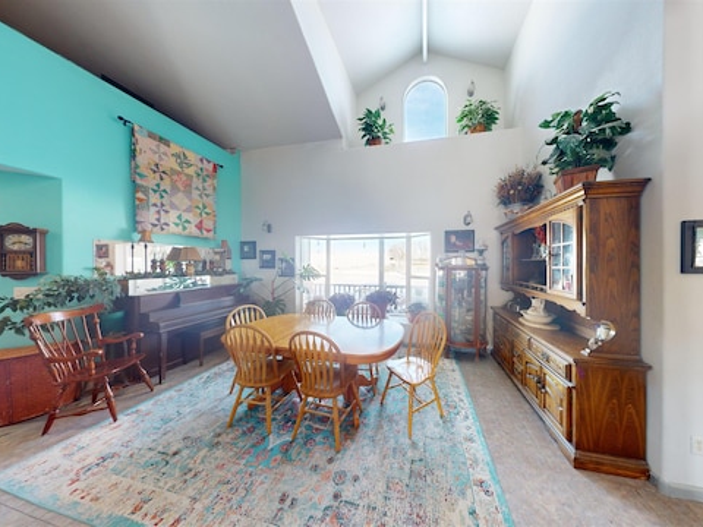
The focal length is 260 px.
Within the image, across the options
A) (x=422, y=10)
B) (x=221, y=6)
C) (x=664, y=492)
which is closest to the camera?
(x=664, y=492)

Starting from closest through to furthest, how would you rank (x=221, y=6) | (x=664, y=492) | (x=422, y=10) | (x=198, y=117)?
1. (x=664, y=492)
2. (x=221, y=6)
3. (x=422, y=10)
4. (x=198, y=117)

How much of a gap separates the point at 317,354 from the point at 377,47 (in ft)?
16.1

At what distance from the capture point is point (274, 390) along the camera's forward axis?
280 cm

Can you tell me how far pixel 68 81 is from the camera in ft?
10.8

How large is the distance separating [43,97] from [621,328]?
5451 millimetres

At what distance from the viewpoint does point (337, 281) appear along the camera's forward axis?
17.1 feet

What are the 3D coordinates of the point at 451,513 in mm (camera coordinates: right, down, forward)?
(588, 1392, 1401)

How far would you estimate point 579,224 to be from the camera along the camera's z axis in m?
1.59

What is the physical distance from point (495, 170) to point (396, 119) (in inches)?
87.3

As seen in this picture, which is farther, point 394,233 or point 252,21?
point 394,233

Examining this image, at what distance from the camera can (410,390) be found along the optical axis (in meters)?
2.10

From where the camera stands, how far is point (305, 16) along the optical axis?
11.1 ft

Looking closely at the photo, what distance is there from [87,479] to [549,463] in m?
3.06

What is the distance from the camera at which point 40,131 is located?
3.08m

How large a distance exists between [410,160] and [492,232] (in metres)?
1.75

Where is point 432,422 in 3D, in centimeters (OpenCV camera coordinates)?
(74, 136, 218)

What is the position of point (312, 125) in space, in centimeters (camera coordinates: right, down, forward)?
(-53, -229, 447)

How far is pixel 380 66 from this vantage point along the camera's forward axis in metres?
4.73

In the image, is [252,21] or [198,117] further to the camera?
[198,117]

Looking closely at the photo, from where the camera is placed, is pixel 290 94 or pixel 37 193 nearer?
pixel 37 193

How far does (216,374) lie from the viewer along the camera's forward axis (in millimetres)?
3480

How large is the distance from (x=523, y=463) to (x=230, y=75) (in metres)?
5.37
